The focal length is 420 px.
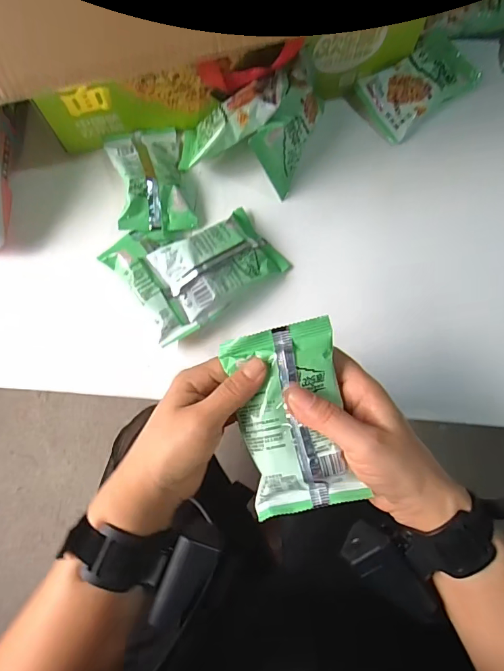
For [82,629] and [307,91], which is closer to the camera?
[82,629]

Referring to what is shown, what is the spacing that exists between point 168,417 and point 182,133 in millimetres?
361

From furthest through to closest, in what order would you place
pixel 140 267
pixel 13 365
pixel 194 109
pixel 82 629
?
pixel 13 365, pixel 194 109, pixel 140 267, pixel 82 629

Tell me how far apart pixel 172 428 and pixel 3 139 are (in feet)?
1.26

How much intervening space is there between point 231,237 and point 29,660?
1.184ft

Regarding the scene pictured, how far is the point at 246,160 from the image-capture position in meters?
0.48

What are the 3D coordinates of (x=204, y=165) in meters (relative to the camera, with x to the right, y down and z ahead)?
(-0.055, -0.196, 0.479)

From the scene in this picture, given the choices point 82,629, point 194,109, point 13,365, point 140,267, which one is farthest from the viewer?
point 13,365

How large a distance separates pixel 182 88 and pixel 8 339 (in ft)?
1.45

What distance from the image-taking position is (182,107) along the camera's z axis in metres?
0.46

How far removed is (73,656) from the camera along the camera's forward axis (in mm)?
254

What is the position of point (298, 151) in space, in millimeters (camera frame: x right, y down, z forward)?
(51, -199, 450)

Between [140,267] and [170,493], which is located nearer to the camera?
[170,493]

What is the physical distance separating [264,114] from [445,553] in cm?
40.0

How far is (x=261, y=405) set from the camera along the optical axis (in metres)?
0.29

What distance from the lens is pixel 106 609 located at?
0.27 m

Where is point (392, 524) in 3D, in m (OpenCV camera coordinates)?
(0.099, 0.134, 0.293)

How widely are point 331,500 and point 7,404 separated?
0.79 metres

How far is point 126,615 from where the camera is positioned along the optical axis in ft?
0.93

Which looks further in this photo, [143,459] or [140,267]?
[140,267]

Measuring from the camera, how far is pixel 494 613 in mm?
267

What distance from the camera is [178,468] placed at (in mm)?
271

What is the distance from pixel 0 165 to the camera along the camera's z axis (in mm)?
434
